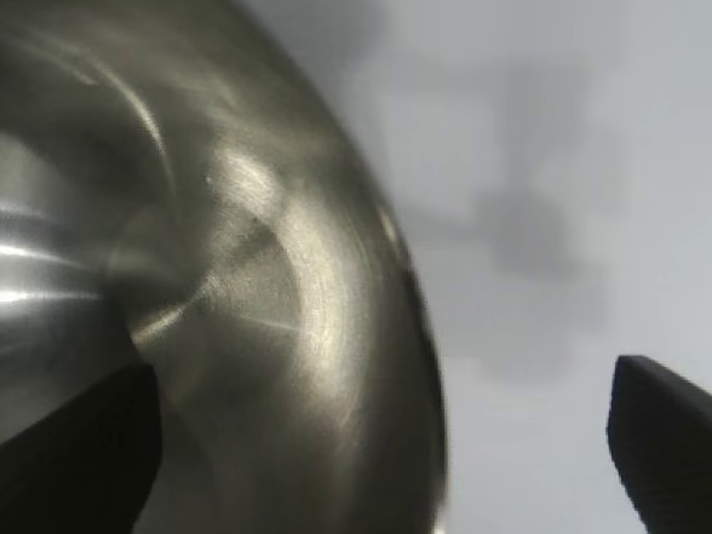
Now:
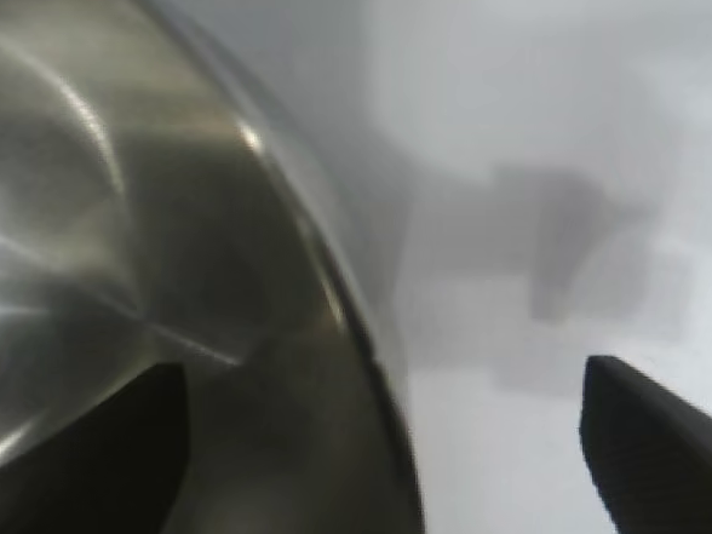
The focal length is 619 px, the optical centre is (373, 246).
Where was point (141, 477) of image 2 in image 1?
on the gripper
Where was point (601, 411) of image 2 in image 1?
on the gripper
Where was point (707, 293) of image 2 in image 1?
[334, 286]
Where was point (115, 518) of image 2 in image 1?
on the gripper
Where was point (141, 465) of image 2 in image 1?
on the gripper
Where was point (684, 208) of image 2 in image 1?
[306, 234]
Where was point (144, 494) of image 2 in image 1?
on the gripper
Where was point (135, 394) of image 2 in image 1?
on the gripper
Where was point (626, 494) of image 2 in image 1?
on the gripper
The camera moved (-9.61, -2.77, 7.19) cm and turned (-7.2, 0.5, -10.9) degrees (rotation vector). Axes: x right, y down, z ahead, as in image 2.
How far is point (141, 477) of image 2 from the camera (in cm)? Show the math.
Match in image 1: it moves with the camera, so can't triangulate
Estimated depth ≈ 10.0 cm
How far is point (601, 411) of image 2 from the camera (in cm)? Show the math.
Match in image 1: it moves with the camera, so can't triangulate
Estimated depth ≈ 11.3 cm
